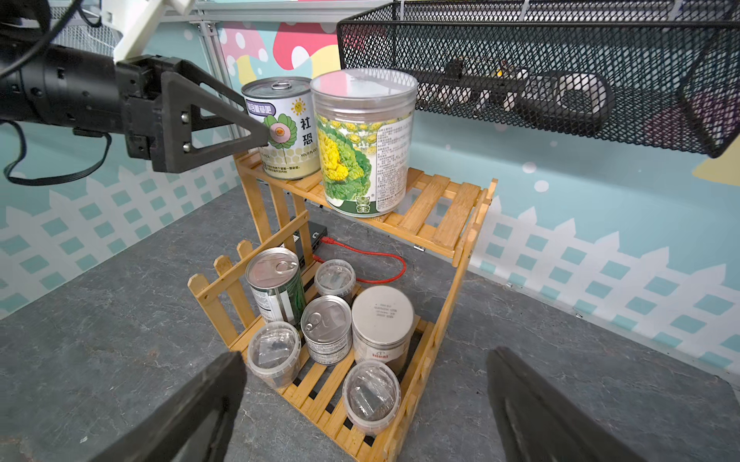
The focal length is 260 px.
- I'm wondering whether the white-lidded jar at pixel <381, 307> is less wide than 17 cm.
- yes
